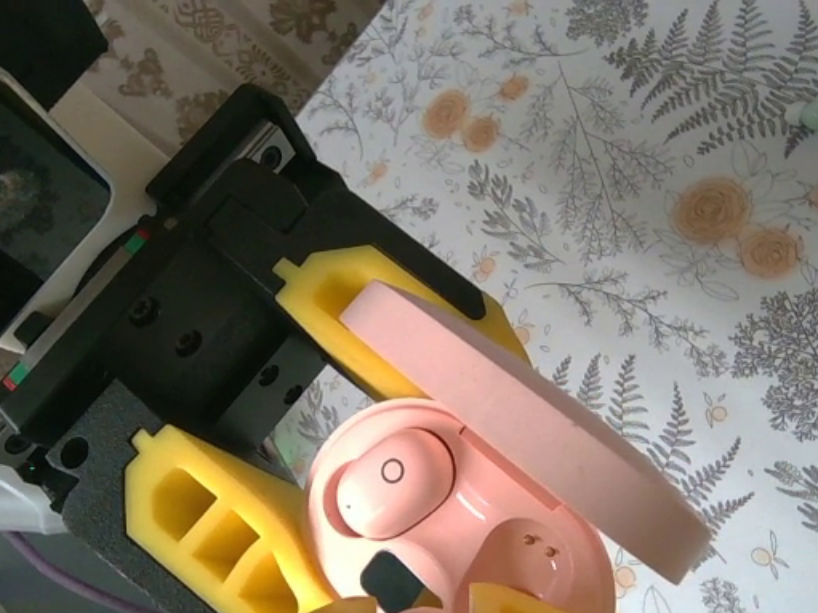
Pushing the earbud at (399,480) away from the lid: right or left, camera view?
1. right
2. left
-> 2
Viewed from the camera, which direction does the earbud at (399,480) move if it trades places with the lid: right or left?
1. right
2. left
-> 1
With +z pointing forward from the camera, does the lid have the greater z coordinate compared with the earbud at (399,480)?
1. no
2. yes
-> 1
